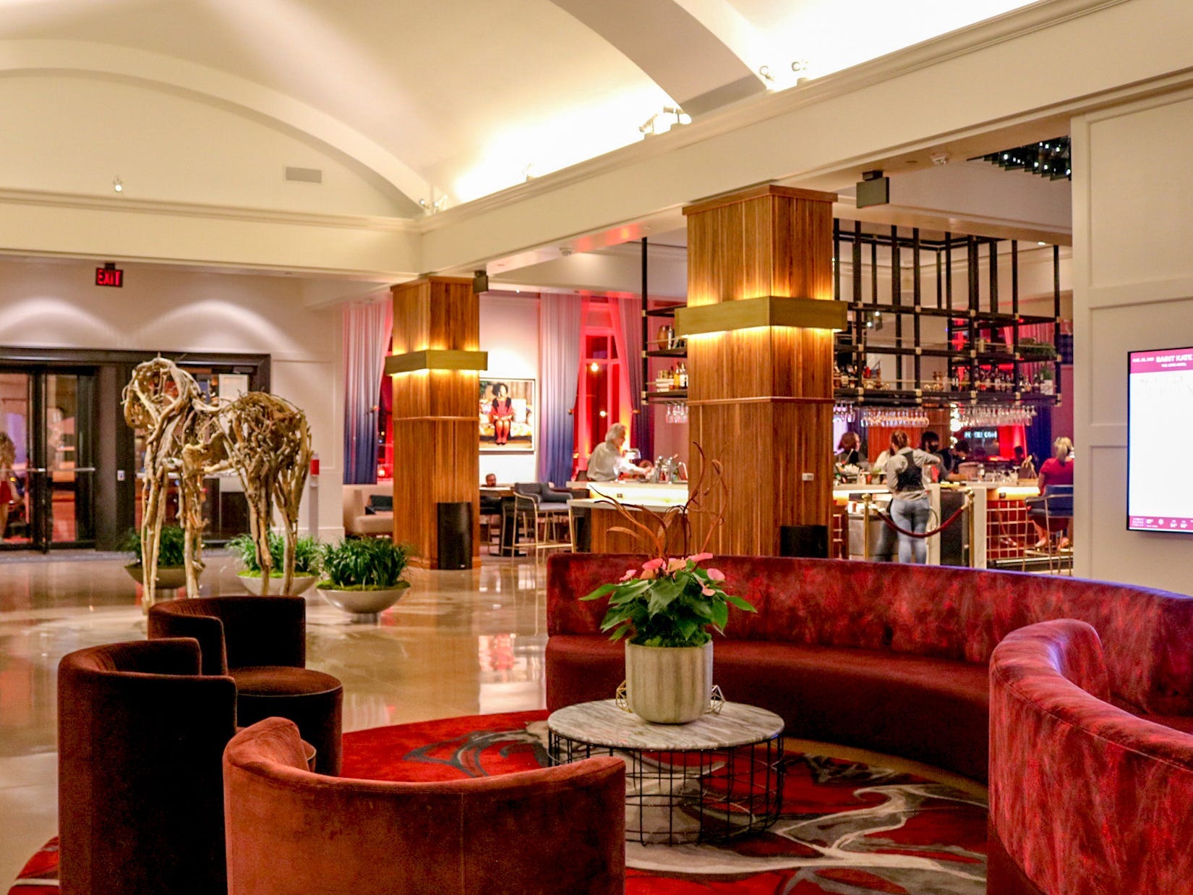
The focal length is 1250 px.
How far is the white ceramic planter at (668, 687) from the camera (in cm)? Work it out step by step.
Edges: (624, 683), (712, 683)
Real span ≈ 31.4 cm
Span in pixels = 712 - 624 = 88 px
Depth = focal length × real span / span in pixels = 1250 × 31.4 / 88 = 446.0 cm
